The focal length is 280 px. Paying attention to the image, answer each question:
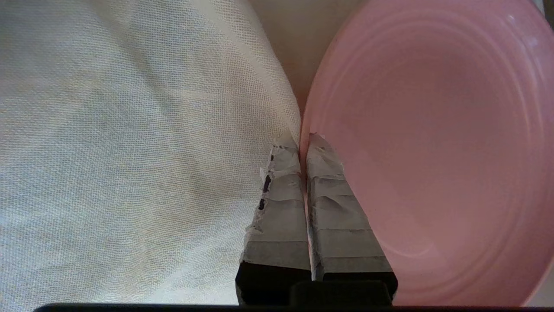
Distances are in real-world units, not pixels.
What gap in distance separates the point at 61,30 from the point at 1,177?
0.054m

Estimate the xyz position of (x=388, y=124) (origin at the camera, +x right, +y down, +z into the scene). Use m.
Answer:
(0.066, -0.021, 0.168)

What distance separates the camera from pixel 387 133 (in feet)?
0.553

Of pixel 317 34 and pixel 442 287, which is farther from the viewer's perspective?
pixel 442 287

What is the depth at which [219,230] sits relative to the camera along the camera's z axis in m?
0.132

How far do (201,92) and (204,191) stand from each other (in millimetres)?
43

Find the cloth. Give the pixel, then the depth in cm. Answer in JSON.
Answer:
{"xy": [129, 151], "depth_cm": 11.3}

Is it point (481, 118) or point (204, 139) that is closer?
point (204, 139)

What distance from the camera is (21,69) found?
0.092 meters

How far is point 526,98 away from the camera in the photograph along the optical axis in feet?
0.616

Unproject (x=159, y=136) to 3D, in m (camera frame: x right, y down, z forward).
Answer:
(-0.049, -0.009, 0.116)

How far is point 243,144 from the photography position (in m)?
0.120

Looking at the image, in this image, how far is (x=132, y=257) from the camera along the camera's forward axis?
0.125 metres

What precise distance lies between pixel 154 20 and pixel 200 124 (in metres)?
0.042

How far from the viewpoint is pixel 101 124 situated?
107mm

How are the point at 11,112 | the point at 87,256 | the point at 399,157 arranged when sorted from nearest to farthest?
the point at 11,112, the point at 87,256, the point at 399,157

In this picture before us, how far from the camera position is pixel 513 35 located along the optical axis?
0.175 m

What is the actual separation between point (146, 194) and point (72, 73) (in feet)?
0.174
